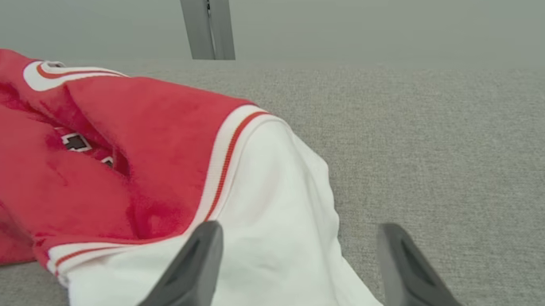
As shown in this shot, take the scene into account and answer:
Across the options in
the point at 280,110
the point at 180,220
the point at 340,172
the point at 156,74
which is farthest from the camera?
the point at 156,74

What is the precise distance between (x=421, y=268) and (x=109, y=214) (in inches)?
5.42

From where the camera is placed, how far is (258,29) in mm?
661

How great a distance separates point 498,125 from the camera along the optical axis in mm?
261

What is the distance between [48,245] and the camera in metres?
0.147

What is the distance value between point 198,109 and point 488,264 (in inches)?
5.97

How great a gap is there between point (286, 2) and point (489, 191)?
505 mm

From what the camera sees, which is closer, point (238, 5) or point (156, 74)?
point (156, 74)

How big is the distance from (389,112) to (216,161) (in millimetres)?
152

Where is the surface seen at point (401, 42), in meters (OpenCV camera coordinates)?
(0.204, -0.174, 0.642)

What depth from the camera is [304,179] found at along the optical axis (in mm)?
168

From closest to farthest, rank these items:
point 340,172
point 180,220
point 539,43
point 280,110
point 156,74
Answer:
point 180,220 → point 340,172 → point 280,110 → point 156,74 → point 539,43

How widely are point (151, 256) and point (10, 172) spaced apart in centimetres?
9.0

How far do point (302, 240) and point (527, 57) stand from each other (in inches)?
25.51

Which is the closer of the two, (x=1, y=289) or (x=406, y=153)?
(x=1, y=289)

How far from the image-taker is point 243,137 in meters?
0.177

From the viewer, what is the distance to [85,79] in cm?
21.9

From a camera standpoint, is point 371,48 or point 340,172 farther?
point 371,48

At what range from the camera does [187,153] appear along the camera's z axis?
18.1 cm

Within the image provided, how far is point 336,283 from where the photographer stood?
0.159 metres

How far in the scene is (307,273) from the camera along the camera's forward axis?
0.135 m

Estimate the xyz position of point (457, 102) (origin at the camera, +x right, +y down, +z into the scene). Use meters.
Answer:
(0.135, -0.037, 0.290)

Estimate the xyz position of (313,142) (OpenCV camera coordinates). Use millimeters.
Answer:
(26, -6, 248)
